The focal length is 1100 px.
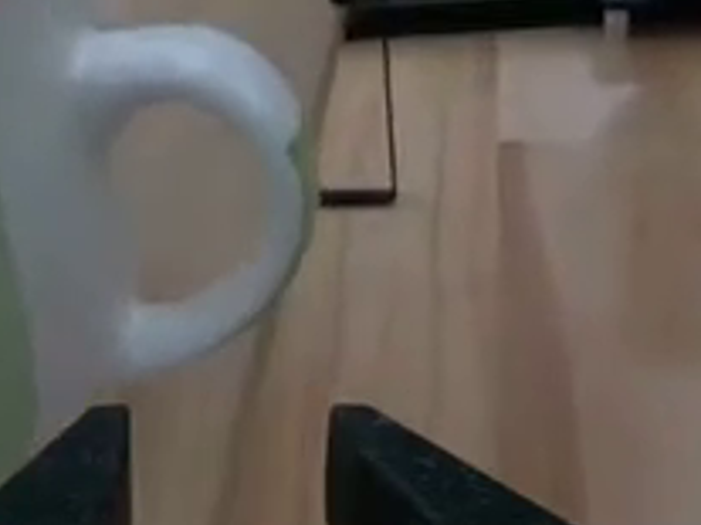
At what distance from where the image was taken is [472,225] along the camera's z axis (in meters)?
0.500

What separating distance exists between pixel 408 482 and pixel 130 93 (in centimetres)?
8.9

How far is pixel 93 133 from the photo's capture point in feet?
0.524

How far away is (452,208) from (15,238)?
371mm

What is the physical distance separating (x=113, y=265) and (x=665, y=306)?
31.2 cm

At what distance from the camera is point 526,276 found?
1.538 feet

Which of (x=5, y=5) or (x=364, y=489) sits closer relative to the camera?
(x=364, y=489)

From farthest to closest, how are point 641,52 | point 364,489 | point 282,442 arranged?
point 641,52 → point 282,442 → point 364,489

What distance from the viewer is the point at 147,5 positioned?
0.367 metres

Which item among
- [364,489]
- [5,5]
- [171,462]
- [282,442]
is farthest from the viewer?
[282,442]

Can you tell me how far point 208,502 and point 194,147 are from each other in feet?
0.400

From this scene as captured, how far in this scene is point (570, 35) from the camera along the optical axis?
0.625 metres

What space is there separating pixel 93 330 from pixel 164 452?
0.040 meters

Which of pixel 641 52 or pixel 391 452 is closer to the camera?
pixel 391 452

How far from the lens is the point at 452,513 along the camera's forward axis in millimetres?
83

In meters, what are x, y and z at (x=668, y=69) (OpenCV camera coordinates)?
(0.155, -0.097, 0.588)

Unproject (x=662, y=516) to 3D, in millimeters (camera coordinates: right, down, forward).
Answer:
(96, 81, 369)

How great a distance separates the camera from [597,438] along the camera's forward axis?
0.397 m

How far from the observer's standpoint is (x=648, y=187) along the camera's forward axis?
1.677 ft

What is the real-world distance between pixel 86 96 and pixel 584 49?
494mm

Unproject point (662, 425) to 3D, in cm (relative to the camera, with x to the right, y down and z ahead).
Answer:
(10.3, 5.6, 40.0)

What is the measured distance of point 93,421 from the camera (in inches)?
3.87
